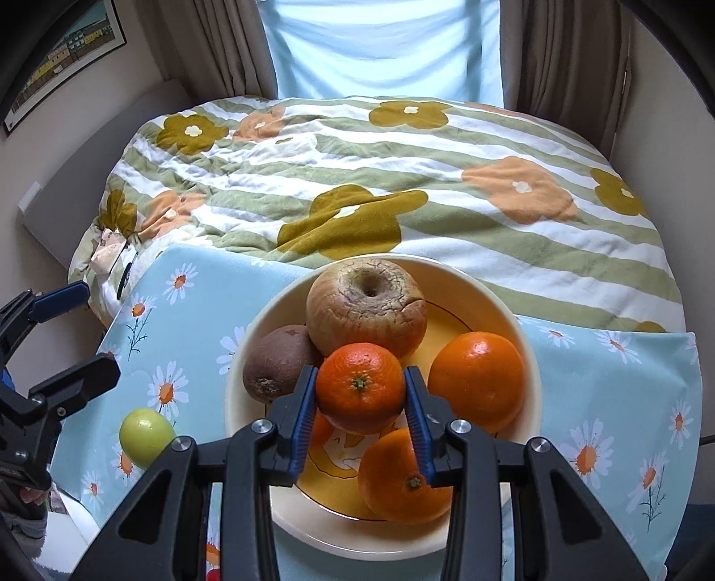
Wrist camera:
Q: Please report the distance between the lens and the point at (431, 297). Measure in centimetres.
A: roughly 19.8 cm
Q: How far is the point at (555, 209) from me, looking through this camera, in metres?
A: roughly 0.466 m
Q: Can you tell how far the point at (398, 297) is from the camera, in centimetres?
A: roughly 14.6 cm
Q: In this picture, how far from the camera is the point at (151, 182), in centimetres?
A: roughly 71.0 cm
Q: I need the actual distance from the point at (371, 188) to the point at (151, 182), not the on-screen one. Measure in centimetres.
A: roughly 81.4 cm
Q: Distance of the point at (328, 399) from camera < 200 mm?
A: yes
